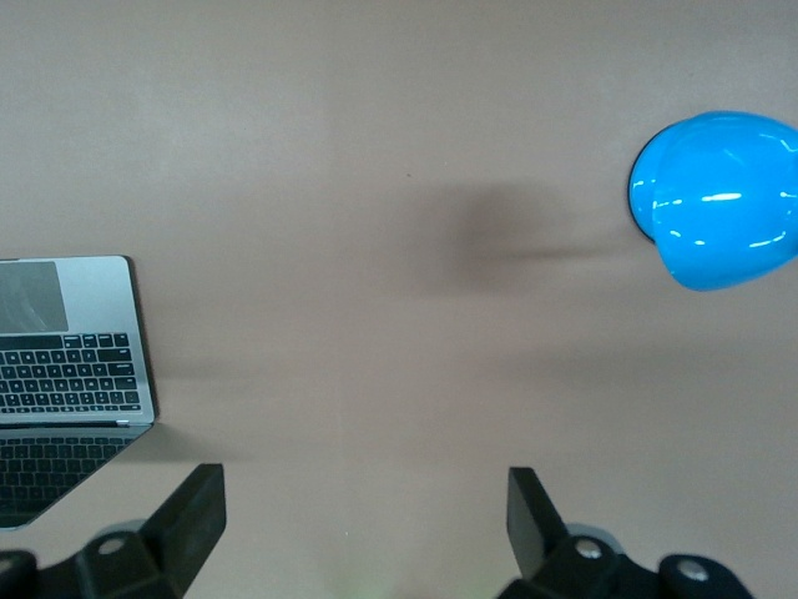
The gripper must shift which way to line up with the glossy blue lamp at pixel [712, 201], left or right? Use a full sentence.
To center on the glossy blue lamp at pixel [712, 201], the arm must translate right.

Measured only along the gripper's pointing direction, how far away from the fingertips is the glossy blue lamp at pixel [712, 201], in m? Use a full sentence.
The approach-axis offset between the TCP and the glossy blue lamp at pixel [712, 201] is 0.147 m.

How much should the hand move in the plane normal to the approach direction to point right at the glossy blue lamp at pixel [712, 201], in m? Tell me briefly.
You'd move 0.206 m right and 0.106 m up.

